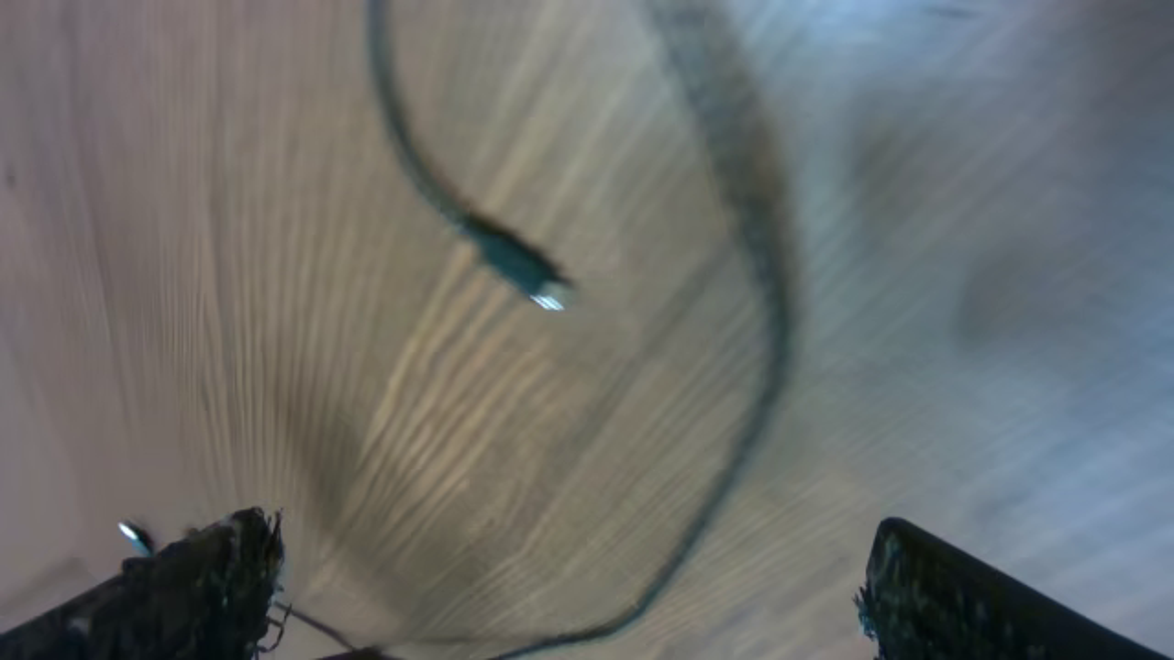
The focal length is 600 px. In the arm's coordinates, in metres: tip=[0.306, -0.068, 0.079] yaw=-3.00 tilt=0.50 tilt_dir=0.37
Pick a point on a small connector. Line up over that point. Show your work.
Small connector: pixel (510, 257)
Spot straight below the gripper: (737, 308)
Offset right in the picture ≈ -0.074 m
Offset up in the picture ≈ -0.001 m
Picture right, in the arm's axes = (cos(yaw), sin(yaw)) = (cos(-3.00), sin(-3.00)) = (-0.990, -0.141)
Picture up, in the arm's axes = (-sin(yaw), cos(yaw)) = (0.141, -0.990)
Move = offset right · picture right + offset up · picture up = -0.074 · (-0.990, -0.141) + (-0.001) · (0.141, -0.990) = (0.073, 0.011) m
Target = tip + move = (0.306, -0.068) + (0.073, 0.011) = (0.379, -0.057) m
Distance to move = √(0.073² + 0.011²) = 0.074 m
Lined up already (within 0.02 m)? 0.074 ≥ 0.02, so no
